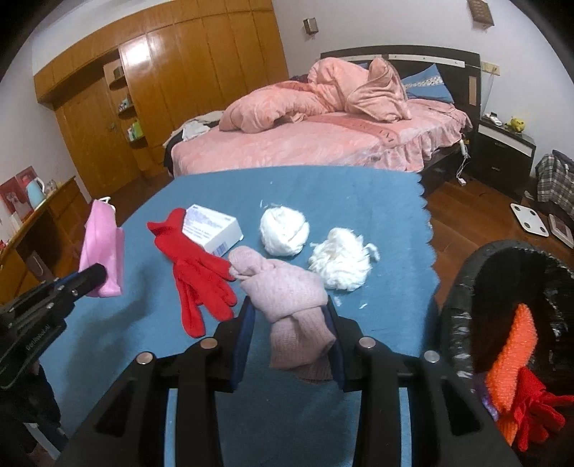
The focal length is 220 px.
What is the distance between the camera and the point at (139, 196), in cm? 214.3 centimeters.
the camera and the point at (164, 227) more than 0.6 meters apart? No.
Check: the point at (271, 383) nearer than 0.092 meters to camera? No.
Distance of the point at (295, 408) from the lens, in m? 0.127 meters.
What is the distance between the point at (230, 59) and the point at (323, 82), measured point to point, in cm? 231.2 centimeters.
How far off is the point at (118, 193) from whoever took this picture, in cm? 255.1 centimeters.
